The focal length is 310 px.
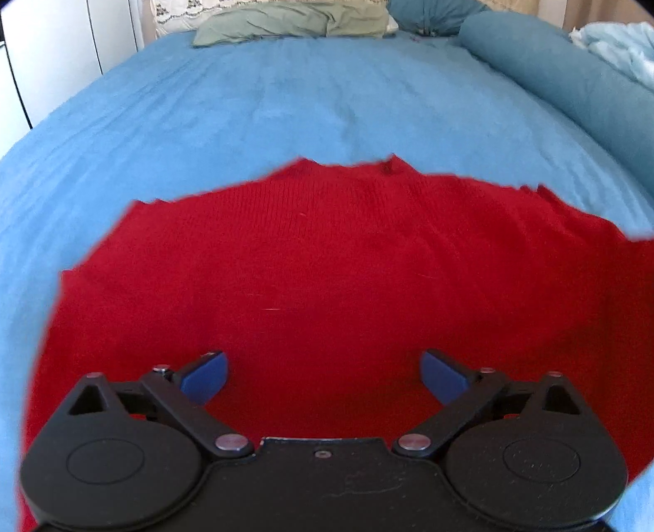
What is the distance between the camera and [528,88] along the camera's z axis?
50.3 centimetres

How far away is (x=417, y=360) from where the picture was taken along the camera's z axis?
0.146 metres

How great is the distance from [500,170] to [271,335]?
28.2 cm

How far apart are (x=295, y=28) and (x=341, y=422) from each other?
990 millimetres

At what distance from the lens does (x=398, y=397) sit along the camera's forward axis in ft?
0.442

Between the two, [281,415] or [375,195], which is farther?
[375,195]

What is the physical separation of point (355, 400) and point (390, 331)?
4.1 centimetres

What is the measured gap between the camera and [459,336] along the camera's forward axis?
0.503 ft

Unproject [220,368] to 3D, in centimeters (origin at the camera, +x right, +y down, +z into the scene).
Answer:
(-4.8, 4.6, 12.8)

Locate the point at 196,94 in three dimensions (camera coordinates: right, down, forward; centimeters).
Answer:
(-20.6, -27.7, 40.7)

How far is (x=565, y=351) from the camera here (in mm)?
143

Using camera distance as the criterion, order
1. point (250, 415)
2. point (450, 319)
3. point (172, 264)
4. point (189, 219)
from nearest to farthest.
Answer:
point (250, 415) < point (450, 319) < point (172, 264) < point (189, 219)

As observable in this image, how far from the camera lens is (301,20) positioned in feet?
2.337

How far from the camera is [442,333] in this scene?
0.154m

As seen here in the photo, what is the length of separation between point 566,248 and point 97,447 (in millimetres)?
290

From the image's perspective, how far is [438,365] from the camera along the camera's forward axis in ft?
0.391

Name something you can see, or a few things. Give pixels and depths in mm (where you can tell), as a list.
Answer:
- teal bolster [575,73]
- blue bedspread [326,98]: 373 mm
- red knitted garment [326,265]: 185 mm

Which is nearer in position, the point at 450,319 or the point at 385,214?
the point at 450,319
